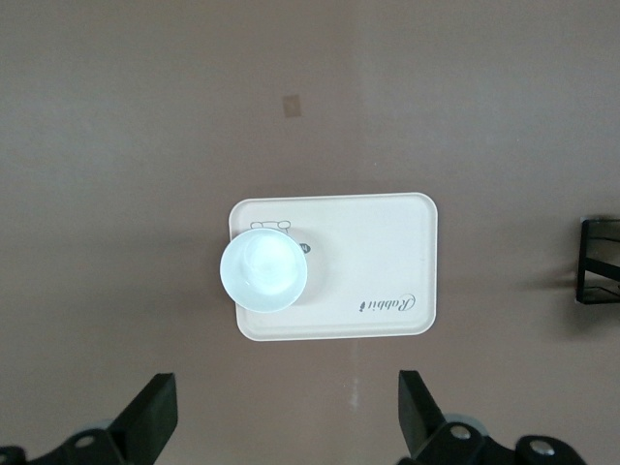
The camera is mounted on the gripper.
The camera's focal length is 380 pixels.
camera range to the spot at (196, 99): 529 millimetres
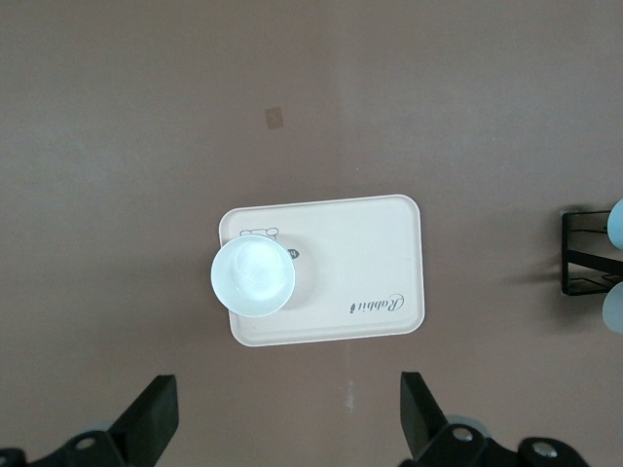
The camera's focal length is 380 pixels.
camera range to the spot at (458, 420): 623 millimetres
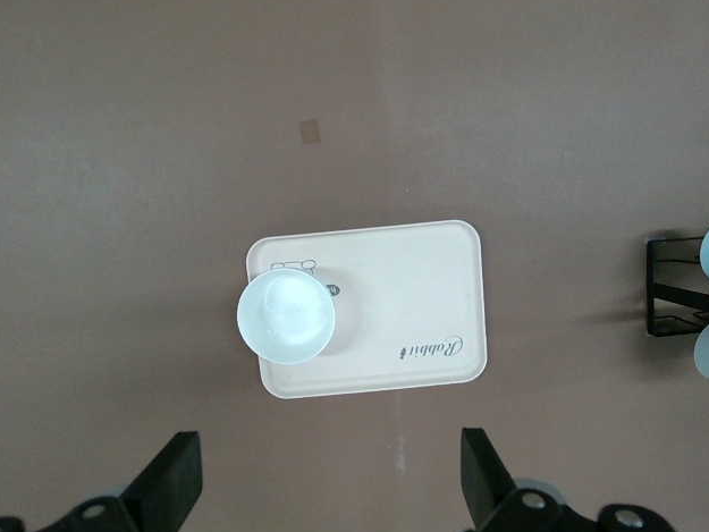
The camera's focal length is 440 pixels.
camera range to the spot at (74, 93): 559 millimetres
